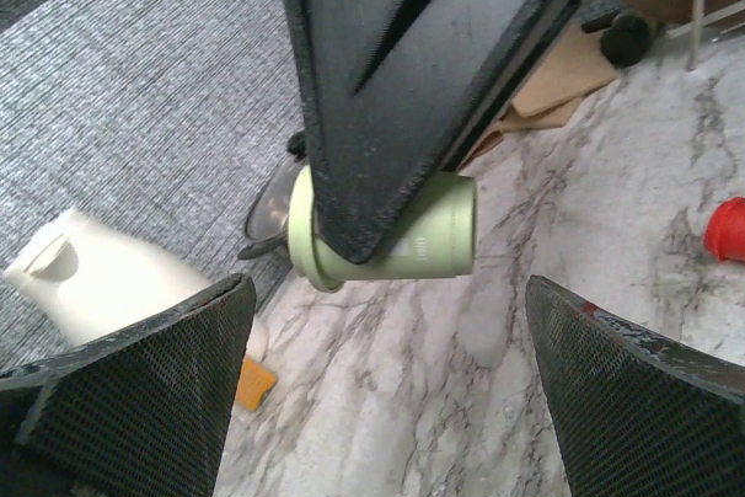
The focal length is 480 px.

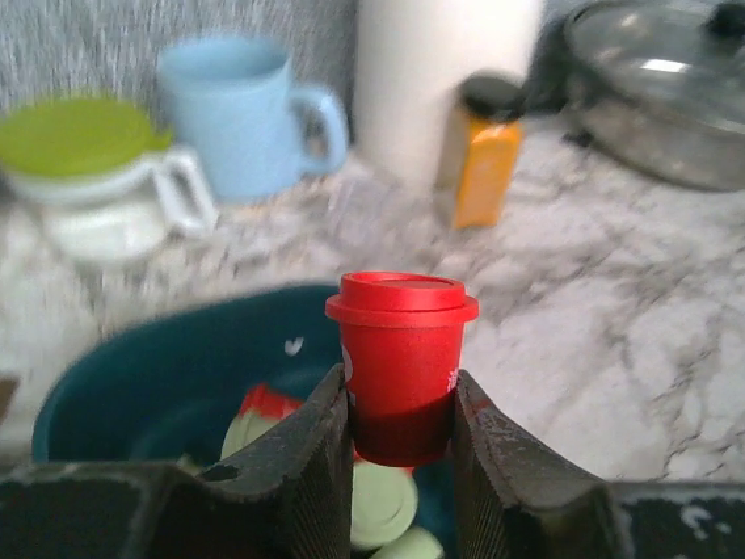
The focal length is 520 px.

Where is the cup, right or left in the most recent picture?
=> left
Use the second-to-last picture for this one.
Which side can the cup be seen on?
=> right
